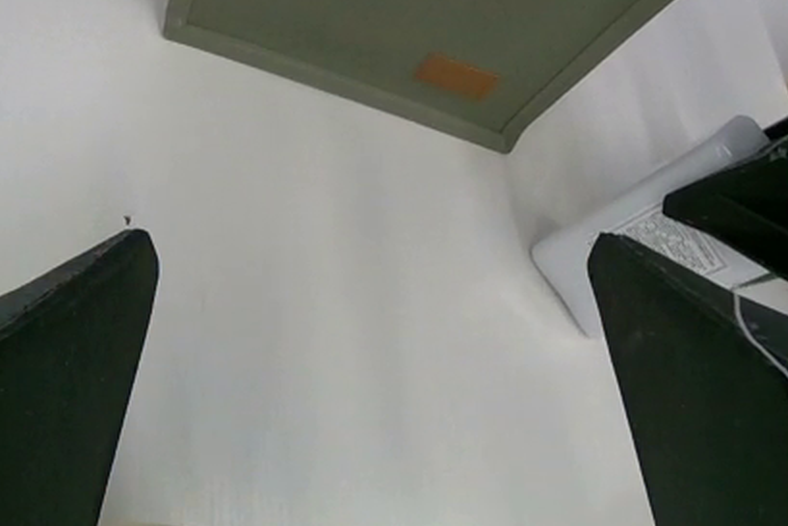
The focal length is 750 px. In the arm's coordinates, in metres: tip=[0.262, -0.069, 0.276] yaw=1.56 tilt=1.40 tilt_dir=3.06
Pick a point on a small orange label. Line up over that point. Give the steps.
Small orange label: pixel (438, 70)
Spot straight below the gripper: (170, 446)
Gap right in the picture ≈ 0.123 m
Gap up in the picture ≈ 0.223 m
Picture right, in the arm's axes = (cos(yaw), sin(yaw)) = (cos(1.56), sin(1.56)) = (0.011, 1.000)
Picture up, in the arm's axes = (-sin(yaw), cos(yaw)) = (-1.000, 0.011)
Move = gap right × picture right + gap up × picture up = 0.123 × (0.011, 1.000) + 0.223 × (-1.000, 0.011) = (-0.222, 0.125) m
Target = tip + move = (0.262, -0.069) + (-0.222, 0.125) = (0.040, 0.056) m
Length of the move = √((-0.222)² + 0.125²) = 0.255 m
Lined up before moving (within 0.02 m)? 0.255 ≥ 0.02, so no
